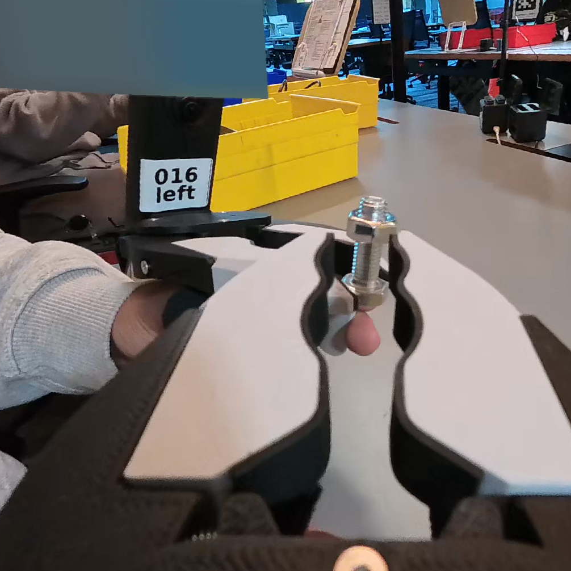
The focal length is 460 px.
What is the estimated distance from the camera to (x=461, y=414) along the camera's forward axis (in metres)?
0.07

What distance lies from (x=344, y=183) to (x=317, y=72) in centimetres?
81.3

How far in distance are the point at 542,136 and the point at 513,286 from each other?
46.9 centimetres

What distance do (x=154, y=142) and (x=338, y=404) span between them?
7.08 inches

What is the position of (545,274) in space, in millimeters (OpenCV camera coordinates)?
(221, -10, 355)

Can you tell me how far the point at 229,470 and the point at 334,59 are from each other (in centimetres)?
133.8

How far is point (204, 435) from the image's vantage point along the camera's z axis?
7.5 cm

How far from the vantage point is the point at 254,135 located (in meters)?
0.56

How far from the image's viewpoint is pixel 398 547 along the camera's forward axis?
5.4 cm

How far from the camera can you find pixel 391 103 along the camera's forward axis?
123.1 cm

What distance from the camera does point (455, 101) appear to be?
3679mm

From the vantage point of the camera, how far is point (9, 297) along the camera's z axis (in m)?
0.30

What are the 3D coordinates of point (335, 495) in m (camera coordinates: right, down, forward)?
(0.027, 0.102, 0.228)

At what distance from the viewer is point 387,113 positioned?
1.10 meters

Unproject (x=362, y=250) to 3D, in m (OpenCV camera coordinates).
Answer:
(0.028, -0.013, 0.155)

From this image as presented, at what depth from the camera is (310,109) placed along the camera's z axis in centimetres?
72.5
